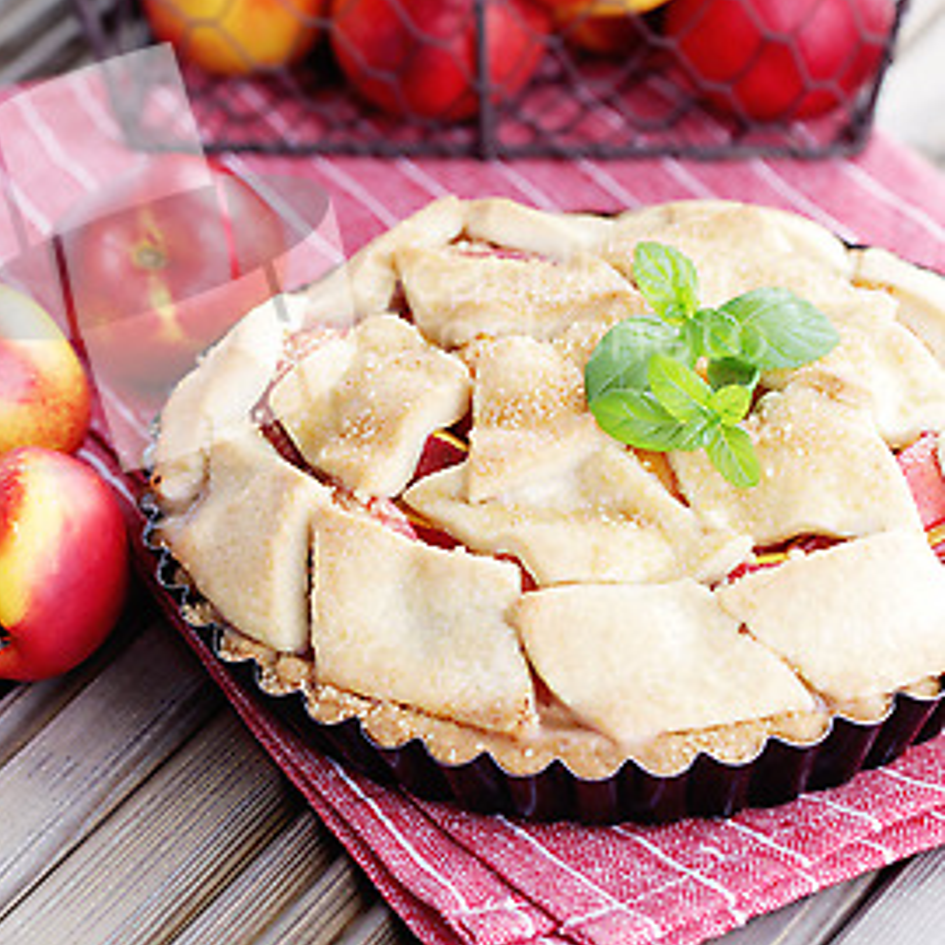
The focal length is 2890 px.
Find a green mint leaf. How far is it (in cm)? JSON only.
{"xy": [782, 327], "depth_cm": 73.5}
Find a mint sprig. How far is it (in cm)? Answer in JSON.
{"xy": [673, 355], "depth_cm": 73.2}
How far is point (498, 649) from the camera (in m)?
0.701
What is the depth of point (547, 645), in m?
0.698
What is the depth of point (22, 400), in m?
0.790
